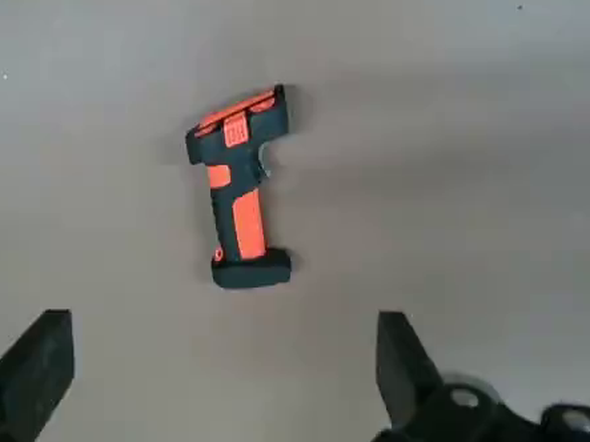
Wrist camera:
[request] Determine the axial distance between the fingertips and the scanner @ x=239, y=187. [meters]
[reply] Estimated 0.338 m.
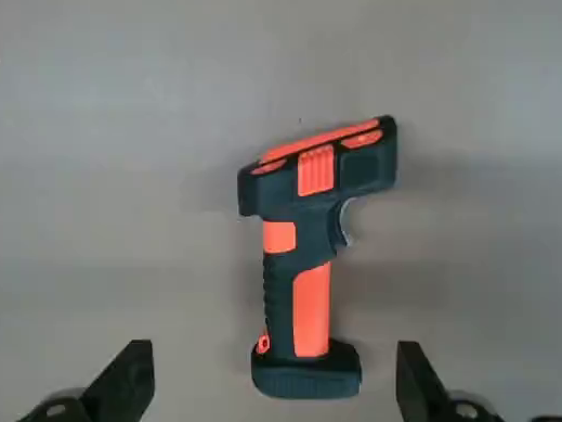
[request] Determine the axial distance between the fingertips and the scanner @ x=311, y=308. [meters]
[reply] Estimated 0.114 m.
